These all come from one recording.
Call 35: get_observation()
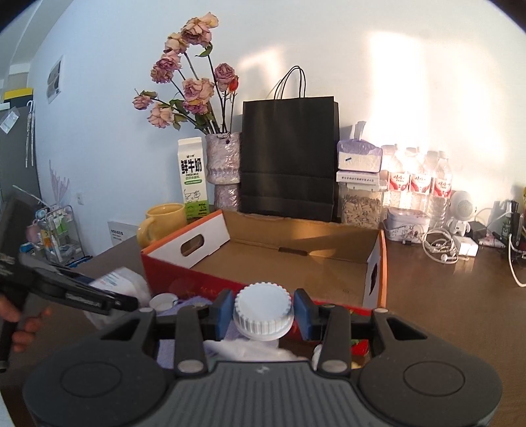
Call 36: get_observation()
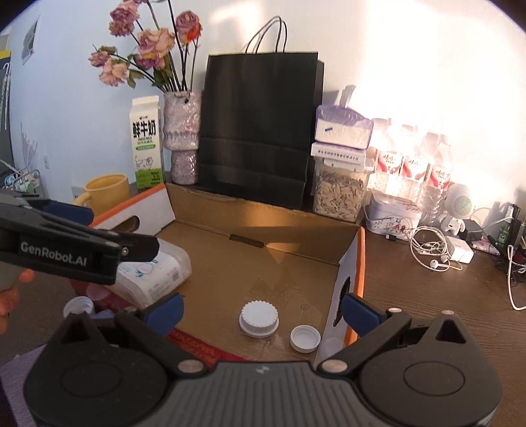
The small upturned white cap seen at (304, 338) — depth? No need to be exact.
About 233 mm.

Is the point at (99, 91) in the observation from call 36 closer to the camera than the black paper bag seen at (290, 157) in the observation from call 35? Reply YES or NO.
NO.

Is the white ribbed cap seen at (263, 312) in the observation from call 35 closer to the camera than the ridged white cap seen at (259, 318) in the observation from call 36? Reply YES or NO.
YES.

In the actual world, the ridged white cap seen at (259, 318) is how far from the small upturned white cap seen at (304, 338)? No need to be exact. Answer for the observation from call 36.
About 52 mm.

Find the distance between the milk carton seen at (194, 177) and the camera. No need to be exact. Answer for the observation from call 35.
About 663 mm.

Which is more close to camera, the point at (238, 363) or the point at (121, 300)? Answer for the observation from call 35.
The point at (238, 363).

